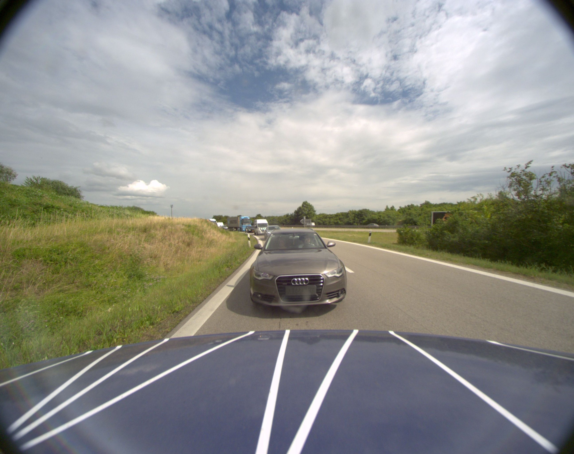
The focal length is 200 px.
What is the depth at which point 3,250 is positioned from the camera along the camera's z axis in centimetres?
547

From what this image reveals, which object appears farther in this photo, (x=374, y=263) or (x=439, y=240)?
(x=439, y=240)

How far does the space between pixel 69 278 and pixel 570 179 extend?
711 inches

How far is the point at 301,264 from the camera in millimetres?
3891

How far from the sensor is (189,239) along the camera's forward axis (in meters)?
14.9

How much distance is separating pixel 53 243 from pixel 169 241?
565 centimetres

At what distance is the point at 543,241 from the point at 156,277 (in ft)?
51.7

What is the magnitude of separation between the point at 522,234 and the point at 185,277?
1494 cm

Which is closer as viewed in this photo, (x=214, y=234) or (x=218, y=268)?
(x=218, y=268)

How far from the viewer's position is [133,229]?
39.0 feet

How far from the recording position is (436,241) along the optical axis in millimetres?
16330

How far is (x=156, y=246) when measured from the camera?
1062 cm

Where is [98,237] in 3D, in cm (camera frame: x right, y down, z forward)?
(-846, 39, 900)

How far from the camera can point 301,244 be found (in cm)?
679

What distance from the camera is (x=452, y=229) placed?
13123mm

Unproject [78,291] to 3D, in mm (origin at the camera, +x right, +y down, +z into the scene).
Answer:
(-5590, 1657, 5368)

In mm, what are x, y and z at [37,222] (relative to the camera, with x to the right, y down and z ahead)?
(-14430, -395, 11613)

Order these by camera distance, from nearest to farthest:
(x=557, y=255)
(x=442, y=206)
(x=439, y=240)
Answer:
(x=557, y=255)
(x=439, y=240)
(x=442, y=206)

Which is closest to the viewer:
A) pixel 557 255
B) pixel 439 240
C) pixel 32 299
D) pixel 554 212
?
pixel 32 299

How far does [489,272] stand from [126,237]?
48.7 feet

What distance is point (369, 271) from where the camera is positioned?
698cm

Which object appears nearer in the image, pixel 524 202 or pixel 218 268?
pixel 218 268

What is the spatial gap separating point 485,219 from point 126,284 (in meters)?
19.4
